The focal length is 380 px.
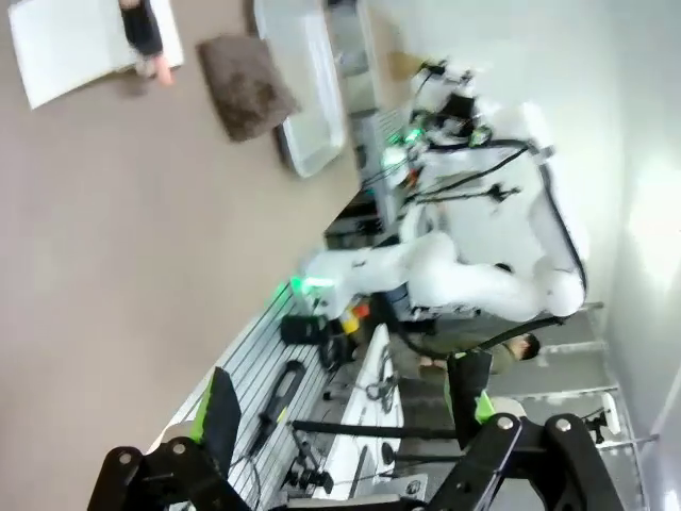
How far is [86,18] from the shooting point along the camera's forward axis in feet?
0.729

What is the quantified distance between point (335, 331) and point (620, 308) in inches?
137.49

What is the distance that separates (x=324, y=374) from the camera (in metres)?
1.082

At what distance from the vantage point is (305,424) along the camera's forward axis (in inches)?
28.05

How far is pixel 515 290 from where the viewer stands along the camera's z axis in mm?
819

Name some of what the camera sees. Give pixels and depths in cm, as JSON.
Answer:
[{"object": "cloth", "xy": [246, 85], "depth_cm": 47.5}, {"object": "table", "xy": [106, 213], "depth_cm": 31.9}]

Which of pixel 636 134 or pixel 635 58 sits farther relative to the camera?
pixel 636 134

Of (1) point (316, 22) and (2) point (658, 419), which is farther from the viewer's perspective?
(2) point (658, 419)

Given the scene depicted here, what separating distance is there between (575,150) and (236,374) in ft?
12.350

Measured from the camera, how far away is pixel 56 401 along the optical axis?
0.251m

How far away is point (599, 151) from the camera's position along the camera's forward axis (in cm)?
310.6

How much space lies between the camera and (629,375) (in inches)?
110.37

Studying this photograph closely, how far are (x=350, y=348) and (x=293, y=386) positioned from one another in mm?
348

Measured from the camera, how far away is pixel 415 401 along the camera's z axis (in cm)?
339.4

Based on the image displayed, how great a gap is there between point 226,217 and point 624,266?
3.908m

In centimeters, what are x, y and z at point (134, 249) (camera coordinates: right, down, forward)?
(-22.0, -2.6, 35.4)

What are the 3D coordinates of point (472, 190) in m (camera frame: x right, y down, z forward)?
(0.883, -0.601, 2.573)

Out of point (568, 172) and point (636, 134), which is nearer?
point (636, 134)
